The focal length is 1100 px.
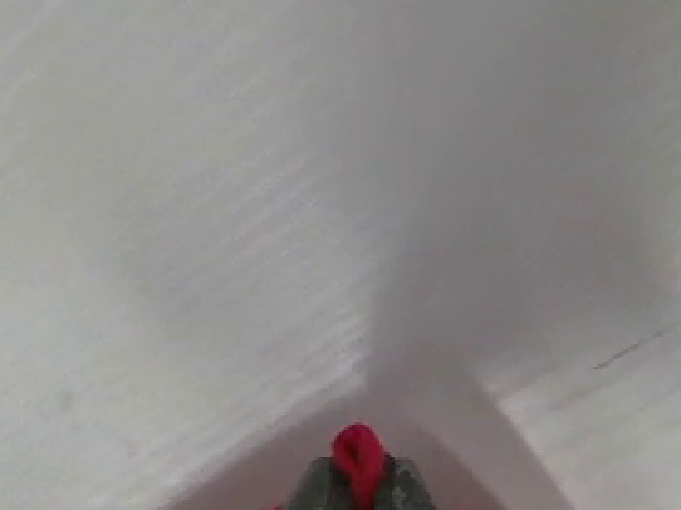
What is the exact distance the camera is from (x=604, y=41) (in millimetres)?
134

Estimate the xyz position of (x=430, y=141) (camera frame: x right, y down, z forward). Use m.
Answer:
(0.011, -0.015, 0.143)

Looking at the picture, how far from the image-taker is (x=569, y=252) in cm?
14.5

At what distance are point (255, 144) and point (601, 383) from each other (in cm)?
5.9

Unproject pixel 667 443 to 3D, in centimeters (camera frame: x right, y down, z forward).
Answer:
(4.7, 2.8, 15.2)

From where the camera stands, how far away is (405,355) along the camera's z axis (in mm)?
156

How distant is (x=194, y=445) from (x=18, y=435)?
31mm

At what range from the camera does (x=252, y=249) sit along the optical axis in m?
0.155

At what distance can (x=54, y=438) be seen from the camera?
0.176 metres

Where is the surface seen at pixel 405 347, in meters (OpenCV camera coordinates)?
(0.009, 0.014, 0.156)

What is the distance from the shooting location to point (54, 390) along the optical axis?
0.566 feet

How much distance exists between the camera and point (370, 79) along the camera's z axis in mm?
142

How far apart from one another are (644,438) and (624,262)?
28 millimetres

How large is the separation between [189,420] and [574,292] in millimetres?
65

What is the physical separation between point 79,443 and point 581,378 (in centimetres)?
8.3

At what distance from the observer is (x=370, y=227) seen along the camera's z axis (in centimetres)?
14.9

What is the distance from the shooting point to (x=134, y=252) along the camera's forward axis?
0.159 metres

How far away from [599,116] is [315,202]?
40mm
